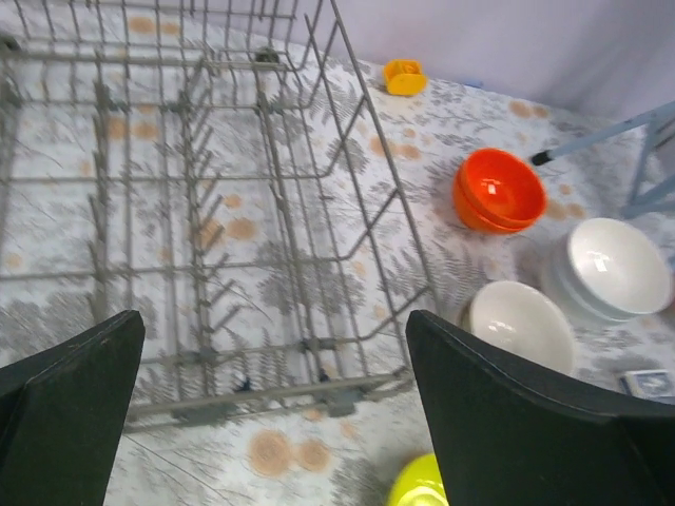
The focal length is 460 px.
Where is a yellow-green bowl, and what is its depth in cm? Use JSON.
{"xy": [418, 473], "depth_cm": 39.1}
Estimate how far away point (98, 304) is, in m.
0.441
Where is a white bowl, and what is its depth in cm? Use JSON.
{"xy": [616, 260], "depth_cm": 50.0}
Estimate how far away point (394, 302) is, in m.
0.516
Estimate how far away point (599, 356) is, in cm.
54.2
